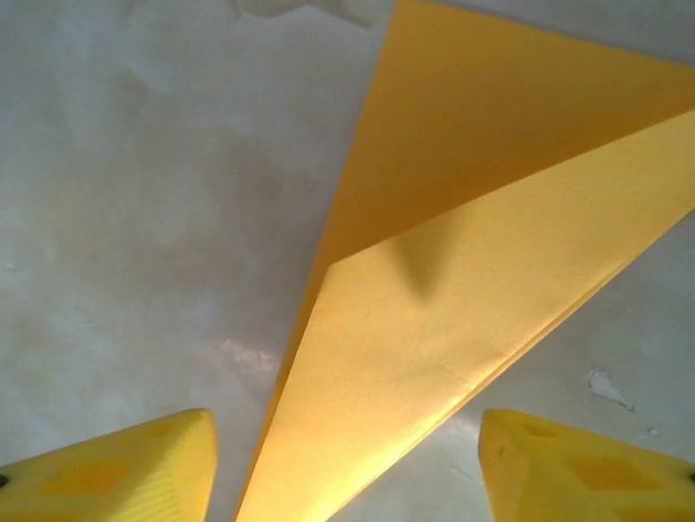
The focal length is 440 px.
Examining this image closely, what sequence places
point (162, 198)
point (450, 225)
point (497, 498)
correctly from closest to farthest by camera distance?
point (497, 498)
point (450, 225)
point (162, 198)

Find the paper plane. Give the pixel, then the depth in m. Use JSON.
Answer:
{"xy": [455, 273], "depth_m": 0.105}

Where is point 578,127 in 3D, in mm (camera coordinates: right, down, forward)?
(52, -30, 97)

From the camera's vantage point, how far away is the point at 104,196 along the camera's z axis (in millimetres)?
130

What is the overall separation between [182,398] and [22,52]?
115 mm

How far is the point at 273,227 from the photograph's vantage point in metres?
0.119

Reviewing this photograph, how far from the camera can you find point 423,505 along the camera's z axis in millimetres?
120

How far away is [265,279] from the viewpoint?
0.398 feet

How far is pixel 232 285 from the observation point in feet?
0.407

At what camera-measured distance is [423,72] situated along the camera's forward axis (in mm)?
104

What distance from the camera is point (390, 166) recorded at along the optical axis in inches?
4.26

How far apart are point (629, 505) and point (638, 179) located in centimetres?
6.9

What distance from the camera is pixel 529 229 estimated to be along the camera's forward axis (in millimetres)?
102

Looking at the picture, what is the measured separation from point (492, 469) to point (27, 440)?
0.521 feet

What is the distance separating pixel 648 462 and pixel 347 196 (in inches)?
3.18

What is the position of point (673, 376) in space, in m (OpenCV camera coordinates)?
(0.077, 0.027, 0.101)

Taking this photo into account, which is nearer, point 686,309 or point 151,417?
point 686,309

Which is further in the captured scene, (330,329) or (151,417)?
(151,417)
